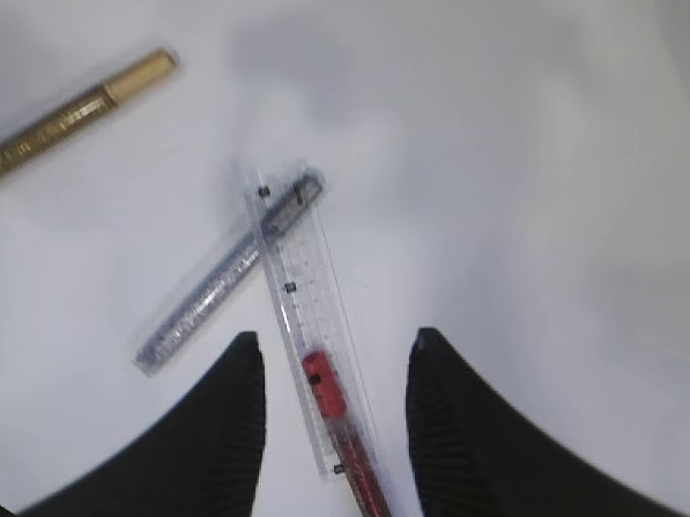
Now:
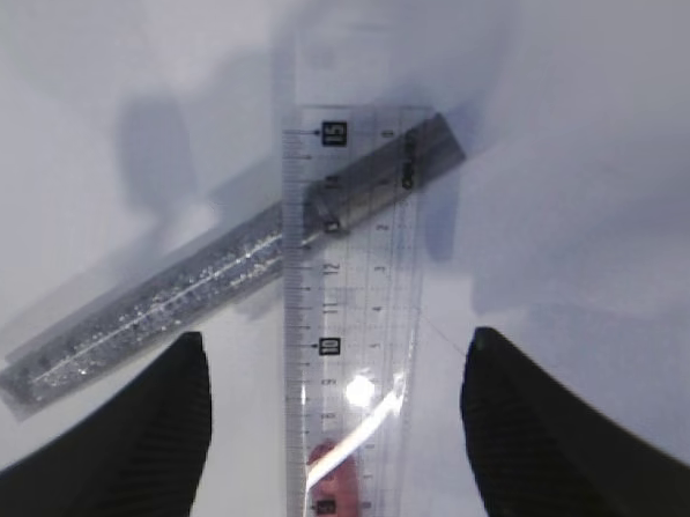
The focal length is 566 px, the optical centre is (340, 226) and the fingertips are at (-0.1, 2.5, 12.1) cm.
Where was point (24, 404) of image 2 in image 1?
[153, 365]
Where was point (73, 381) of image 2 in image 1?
[176, 342]
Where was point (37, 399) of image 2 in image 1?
[159, 359]
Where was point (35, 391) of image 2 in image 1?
[158, 355]
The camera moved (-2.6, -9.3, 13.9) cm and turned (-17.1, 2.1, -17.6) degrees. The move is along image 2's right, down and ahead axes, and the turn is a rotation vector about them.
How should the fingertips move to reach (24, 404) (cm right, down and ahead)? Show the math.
Match in image 1: (153, 365)
Lens distortion: small
Without the rotation = (153, 365) rotated by (17.1, -2.1, 17.6) degrees = (125, 131)
Shift in y = 131 - 404 = -273 px
Pixels from centre = 131 - 226 = -95 px
Depth = (focal length * move down - pixels from centre * move ahead) / shift = (566 * (-9.3) - (-95) * 13.9) / (-273) = (-5263.8 - (-1320.5)) / (-273) = -3943.3 / (-273) = 14.4 cm
Right of the camera = (x - centre x) * depth / focal length = (24 - 340) * 14.4 / 566 = -8.0 cm
Down from the camera = (y - centre y) * depth / focal length = (404 - 226) * 14.4 / 566 = 4.5 cm
Offset = (right, down, depth) - fingertips = (-8.0, 4.5, 14.4) - (-0.1, 2.5, 12.1) = (-7.9, 2.0, 2.3) cm
Between the fingers? no
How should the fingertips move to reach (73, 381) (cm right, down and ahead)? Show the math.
Match in image 1: (176, 342)
Lens distortion: small
Without the rotation = (176, 342) rotated by (17.1, -2.1, 17.6) degrees = (152, 116)
Shift in y = 116 - 381 = -265 px
Pixels from centre = 116 - 226 = -110 px
Depth = (focal length * move down - pixels from centre * move ahead) / shift = (566 * (-9.3) - (-110) * 13.9) / (-265) = (-5263.8 - (-1529)) / (-265) = -3734.8 / (-265) = 14.1 cm
Right of the camera = (x - centre x) * depth / focal length = (73 - 340) * 14.1 / 566 = -6.7 cm
Down from the camera = (y - centre y) * depth / focal length = (381 - 226) * 14.1 / 566 = 3.9 cm
Offset = (right, down, depth) - fingertips = (-6.7, 3.9, 14.1) - (-0.1, 2.5, 12.1) = (-6.6, 1.4, 2.0) cm
Between the fingers? no
